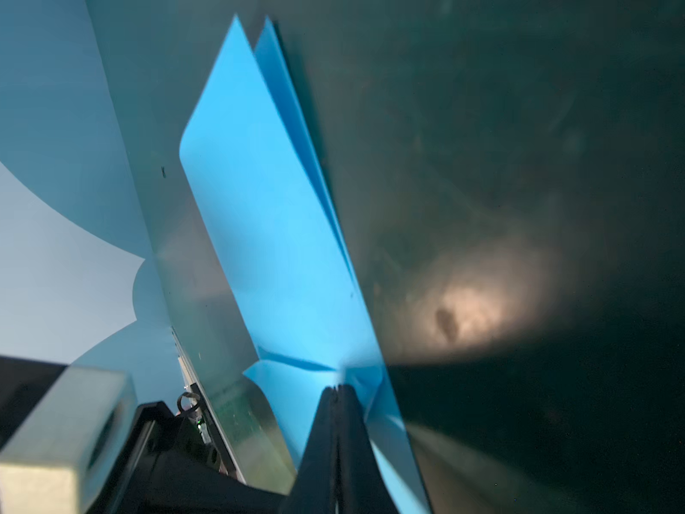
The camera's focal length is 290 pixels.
The camera's distance to point [341, 363] comes out to 0.098 meters.
Relative to the camera, point [269, 85] sits at a depth of 0.078 meters.
A straight line from point [336, 410] to point [341, 363] would be 0.016 meters long.
